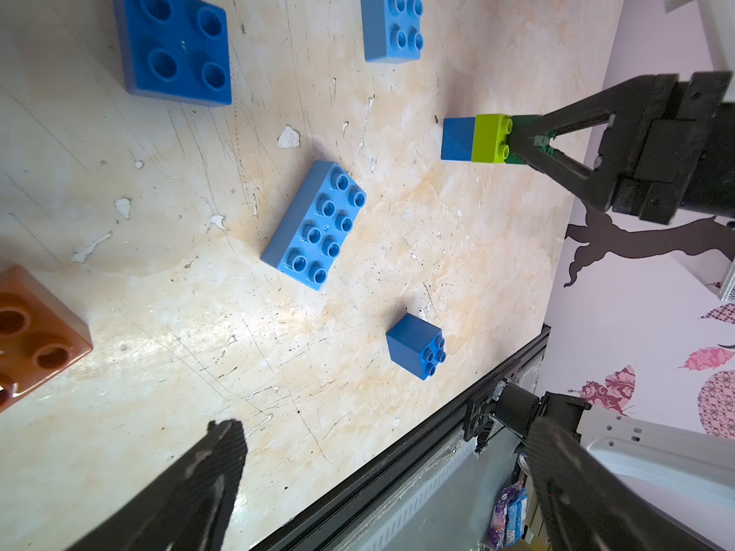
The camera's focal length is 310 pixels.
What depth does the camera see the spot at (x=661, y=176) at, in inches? Approximately 5.9 inches.
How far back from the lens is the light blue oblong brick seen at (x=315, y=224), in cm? Approximately 16.9 centimetres.
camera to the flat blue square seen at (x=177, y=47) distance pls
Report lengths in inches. Approximately 4.3 inches.
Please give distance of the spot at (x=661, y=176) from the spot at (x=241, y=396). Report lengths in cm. Approximately 25.5 centimetres.
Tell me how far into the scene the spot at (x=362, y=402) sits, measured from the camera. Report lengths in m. Approximately 0.274 metres.
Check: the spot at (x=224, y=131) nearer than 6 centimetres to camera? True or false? False.
